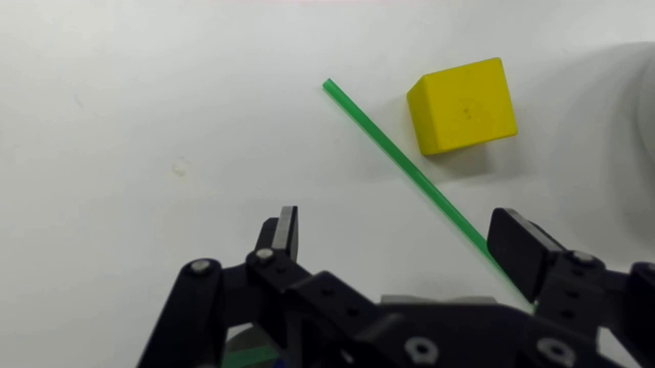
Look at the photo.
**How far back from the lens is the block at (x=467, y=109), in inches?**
Around 9.1 in.

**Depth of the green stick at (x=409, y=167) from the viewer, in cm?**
Around 28.4 cm.

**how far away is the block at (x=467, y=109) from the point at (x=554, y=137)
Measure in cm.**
Estimated: 9.6 cm.

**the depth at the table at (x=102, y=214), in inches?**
Roughly 11.6 in from the viewpoint.

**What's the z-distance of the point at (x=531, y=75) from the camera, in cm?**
It's about 27.9 cm away.

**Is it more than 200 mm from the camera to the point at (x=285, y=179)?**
Yep.

